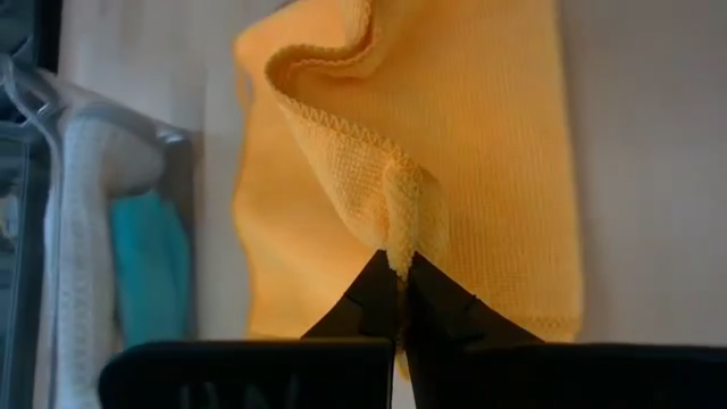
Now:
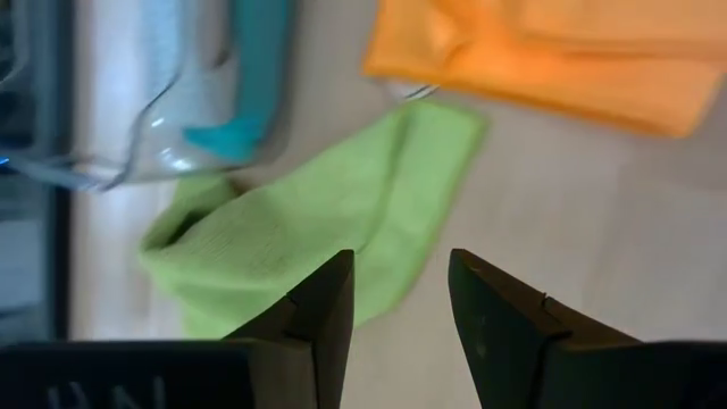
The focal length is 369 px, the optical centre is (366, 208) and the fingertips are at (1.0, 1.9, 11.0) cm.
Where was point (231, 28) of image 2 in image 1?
[115, 316]
